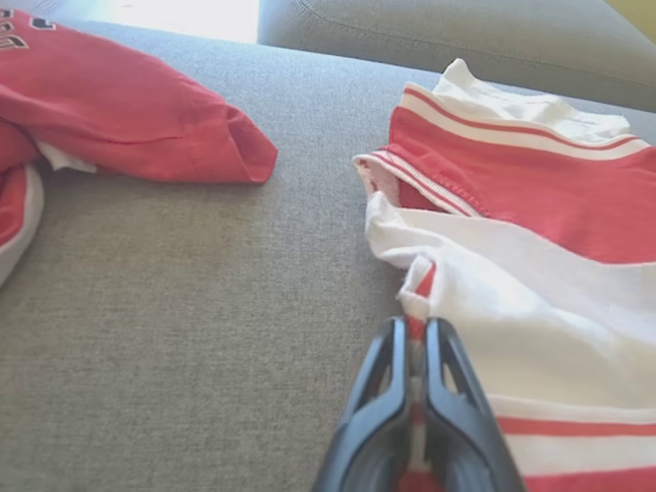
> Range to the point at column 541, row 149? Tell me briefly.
Approximately 0.260 m.
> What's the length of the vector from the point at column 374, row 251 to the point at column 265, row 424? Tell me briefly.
Roughly 0.068 m in a straight line.
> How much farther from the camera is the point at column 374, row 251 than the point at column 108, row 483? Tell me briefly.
I'd say 0.042 m.
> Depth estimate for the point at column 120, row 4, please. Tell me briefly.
I'd estimate 1.325 m.
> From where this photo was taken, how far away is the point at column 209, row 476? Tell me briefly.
Its depth is about 0.140 m.
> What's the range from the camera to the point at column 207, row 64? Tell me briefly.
About 0.324 m from the camera.
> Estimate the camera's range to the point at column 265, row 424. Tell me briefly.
It's about 0.150 m away.
